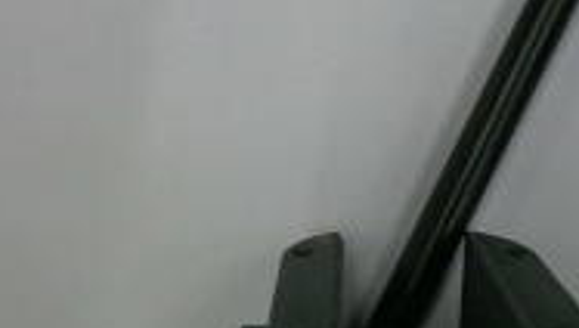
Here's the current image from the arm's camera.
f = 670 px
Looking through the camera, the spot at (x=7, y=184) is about 11.1 centimeters away.
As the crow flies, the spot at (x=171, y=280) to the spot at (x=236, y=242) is 1.2 centimeters.
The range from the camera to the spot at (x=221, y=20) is 10.9 centimeters.
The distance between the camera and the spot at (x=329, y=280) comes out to 8.2 centimeters.
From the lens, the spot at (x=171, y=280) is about 10.8 centimeters away.
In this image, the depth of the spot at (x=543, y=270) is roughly 8.1 centimeters.
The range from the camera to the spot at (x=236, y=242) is 10.7 centimeters.
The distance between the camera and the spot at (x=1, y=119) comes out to 11.2 centimeters.
